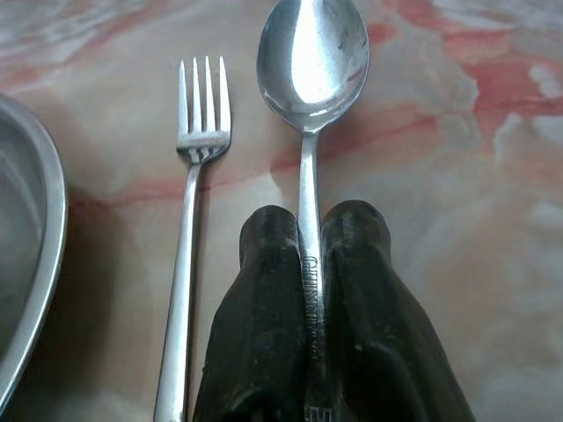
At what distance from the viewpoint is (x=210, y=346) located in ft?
0.203

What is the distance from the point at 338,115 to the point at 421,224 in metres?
0.048

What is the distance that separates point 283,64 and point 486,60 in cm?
11.5

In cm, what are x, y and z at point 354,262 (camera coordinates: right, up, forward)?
(1.4, -1.0, 7.1)

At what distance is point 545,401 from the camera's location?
0.091 meters

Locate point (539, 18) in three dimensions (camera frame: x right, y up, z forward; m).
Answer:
(0.141, 0.107, 0.197)

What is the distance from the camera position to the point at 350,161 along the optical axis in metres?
0.142

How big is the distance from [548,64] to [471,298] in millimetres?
137

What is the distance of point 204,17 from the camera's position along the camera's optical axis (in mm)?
226

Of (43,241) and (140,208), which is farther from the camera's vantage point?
(140,208)

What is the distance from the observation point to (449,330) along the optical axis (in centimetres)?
10.2

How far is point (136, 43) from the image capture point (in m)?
0.212

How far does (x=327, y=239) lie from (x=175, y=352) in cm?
5.5

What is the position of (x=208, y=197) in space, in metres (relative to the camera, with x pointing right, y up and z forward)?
(-0.029, 0.005, 0.135)

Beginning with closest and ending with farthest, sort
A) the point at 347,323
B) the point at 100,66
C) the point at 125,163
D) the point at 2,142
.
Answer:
the point at 347,323 < the point at 2,142 < the point at 125,163 < the point at 100,66

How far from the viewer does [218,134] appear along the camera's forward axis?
15.0 cm

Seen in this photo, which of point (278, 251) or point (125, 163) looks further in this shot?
point (125, 163)

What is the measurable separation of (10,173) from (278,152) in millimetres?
99

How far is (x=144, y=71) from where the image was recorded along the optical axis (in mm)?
192

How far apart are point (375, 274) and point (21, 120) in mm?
124

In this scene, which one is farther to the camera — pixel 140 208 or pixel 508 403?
pixel 140 208

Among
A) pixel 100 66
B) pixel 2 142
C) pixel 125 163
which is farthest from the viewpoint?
pixel 100 66

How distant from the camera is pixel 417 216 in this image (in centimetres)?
12.5
